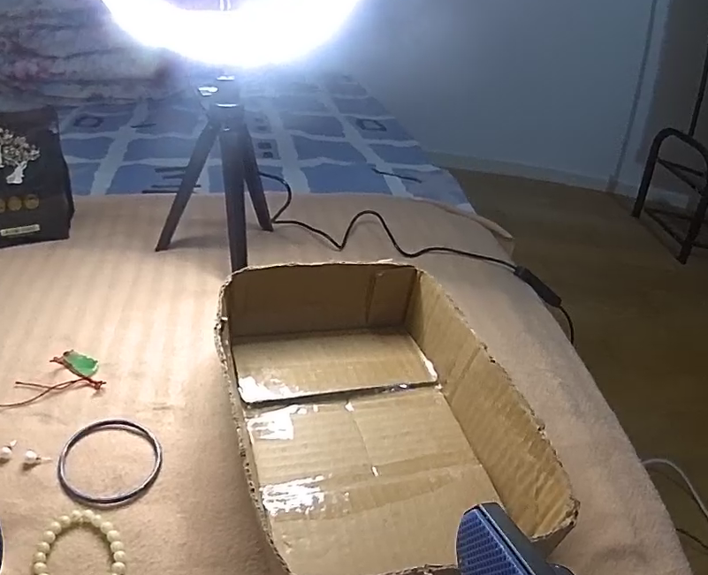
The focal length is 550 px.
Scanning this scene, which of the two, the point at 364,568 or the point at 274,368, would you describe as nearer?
the point at 364,568

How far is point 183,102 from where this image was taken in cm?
112.5

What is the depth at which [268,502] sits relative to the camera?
0.30 meters

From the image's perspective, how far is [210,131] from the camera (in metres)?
0.49

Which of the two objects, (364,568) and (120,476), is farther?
(120,476)

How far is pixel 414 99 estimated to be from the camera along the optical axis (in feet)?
5.79

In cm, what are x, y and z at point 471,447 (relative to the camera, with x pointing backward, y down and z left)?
(-37.0, 11.0, -8.7)

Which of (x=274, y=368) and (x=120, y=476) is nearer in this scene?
(x=120, y=476)

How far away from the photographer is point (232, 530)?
290 millimetres

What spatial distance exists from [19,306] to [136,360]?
148 mm

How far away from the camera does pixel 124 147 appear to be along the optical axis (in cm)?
84.6

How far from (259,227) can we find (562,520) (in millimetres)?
461

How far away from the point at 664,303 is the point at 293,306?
1307 millimetres

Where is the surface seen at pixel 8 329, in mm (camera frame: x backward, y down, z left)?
(-406, 31, 300)

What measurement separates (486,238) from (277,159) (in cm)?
36.7

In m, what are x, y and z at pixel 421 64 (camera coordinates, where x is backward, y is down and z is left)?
(-1.700, -0.735, -0.250)

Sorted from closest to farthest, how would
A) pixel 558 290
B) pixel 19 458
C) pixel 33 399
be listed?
pixel 19 458 < pixel 33 399 < pixel 558 290

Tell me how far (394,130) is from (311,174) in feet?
1.23

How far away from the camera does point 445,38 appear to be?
5.445ft

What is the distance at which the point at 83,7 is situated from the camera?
97.8 centimetres

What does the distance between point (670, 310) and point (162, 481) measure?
1.43m

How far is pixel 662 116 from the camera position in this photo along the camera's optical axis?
74.85 inches

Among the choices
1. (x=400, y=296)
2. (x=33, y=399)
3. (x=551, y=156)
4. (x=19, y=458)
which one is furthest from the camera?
(x=551, y=156)
